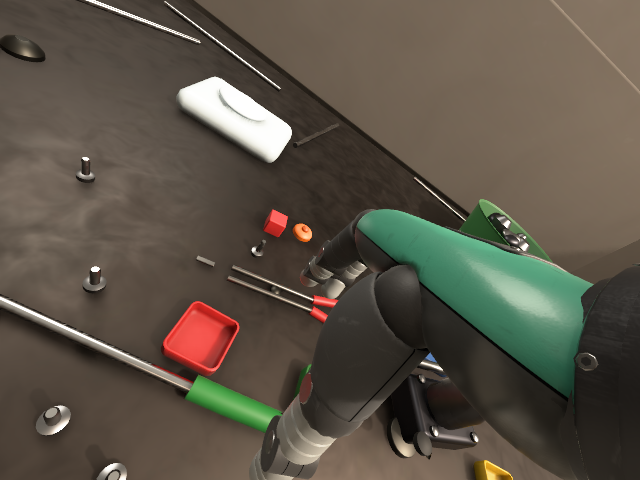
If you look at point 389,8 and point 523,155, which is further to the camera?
point 523,155

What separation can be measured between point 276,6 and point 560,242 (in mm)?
1772

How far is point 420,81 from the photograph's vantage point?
3.757ft

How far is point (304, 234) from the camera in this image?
0.575 metres

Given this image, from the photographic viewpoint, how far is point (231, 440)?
0.303 metres

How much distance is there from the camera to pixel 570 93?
3.481 ft

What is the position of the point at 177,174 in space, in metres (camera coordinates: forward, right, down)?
(0.504, -0.266, -0.122)

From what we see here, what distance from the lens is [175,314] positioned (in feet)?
1.157

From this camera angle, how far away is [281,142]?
2.287 ft

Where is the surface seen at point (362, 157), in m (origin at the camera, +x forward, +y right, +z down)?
(1.102, 0.174, -0.337)

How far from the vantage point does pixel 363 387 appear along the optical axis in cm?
9.8

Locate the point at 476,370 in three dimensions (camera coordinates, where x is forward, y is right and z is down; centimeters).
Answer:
(6.7, 3.9, 3.2)

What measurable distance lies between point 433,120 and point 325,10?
0.635 metres

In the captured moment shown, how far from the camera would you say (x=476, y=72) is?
1086 mm

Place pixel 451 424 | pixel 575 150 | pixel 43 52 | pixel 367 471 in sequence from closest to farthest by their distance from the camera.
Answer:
pixel 367 471 → pixel 451 424 → pixel 43 52 → pixel 575 150

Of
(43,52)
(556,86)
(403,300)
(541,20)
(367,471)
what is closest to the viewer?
(403,300)

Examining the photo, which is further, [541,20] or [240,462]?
[541,20]

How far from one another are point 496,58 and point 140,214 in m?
1.330

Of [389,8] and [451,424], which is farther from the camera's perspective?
[389,8]

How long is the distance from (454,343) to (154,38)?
1062 mm

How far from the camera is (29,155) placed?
377 mm

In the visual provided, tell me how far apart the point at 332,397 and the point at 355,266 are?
0.450 ft
